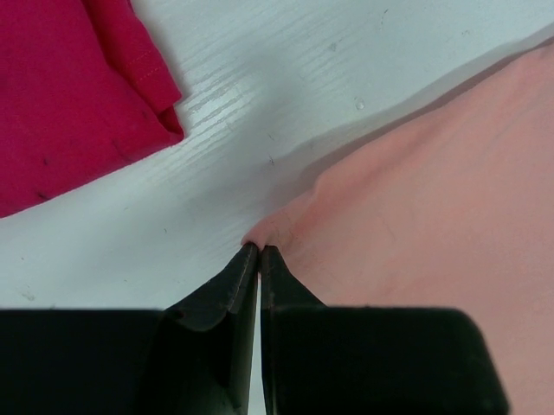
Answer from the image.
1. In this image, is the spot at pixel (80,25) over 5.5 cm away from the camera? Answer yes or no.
Yes
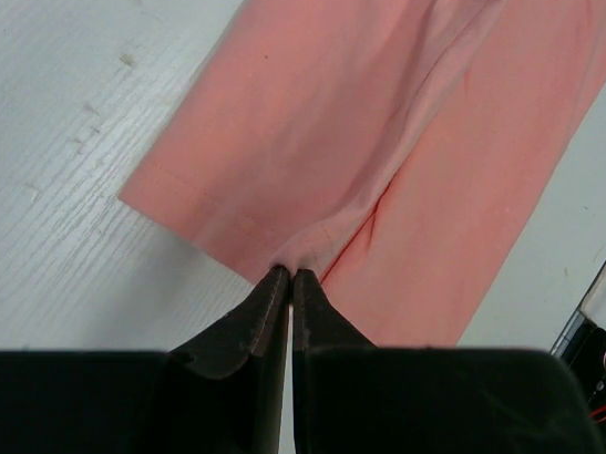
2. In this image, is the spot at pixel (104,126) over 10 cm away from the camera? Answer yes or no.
Yes
